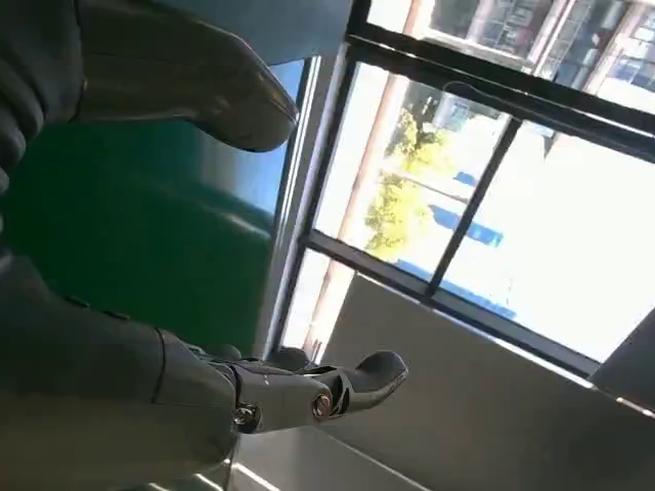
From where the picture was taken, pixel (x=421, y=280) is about 129 in away.
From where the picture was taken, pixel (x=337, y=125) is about 118 in away.
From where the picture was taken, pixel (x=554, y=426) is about 120 in away.
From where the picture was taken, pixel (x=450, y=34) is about 100 in away.
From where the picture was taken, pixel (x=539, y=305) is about 117 in away.
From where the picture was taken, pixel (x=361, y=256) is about 132 in away.
